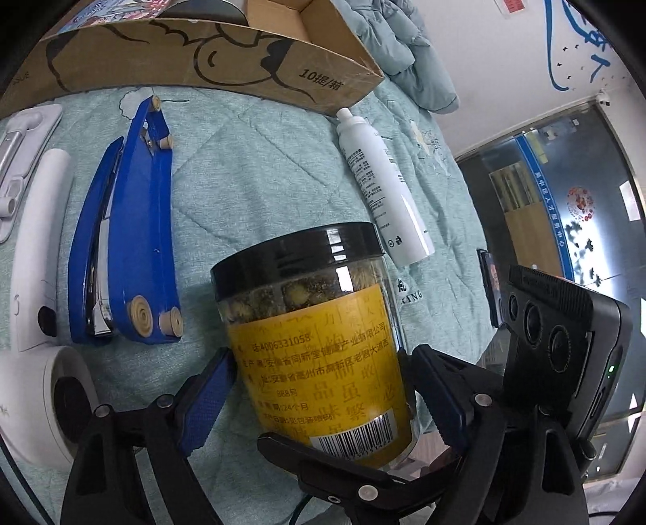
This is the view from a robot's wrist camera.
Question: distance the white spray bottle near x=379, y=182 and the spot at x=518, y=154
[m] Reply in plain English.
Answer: They're about 2.501 m apart.

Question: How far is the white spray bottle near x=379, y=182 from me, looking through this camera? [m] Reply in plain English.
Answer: Somewhere near 0.216 m.

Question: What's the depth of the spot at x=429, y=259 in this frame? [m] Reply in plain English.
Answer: Around 0.285 m.

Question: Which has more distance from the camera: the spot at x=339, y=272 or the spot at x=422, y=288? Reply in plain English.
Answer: Farther: the spot at x=422, y=288

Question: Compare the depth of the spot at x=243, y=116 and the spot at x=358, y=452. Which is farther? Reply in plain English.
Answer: The spot at x=243, y=116 lies farther out.

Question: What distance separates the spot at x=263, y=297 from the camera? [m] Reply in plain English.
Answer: 0.089 m or so.

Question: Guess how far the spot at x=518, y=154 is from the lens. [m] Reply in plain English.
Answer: 1.573 m, roughly.

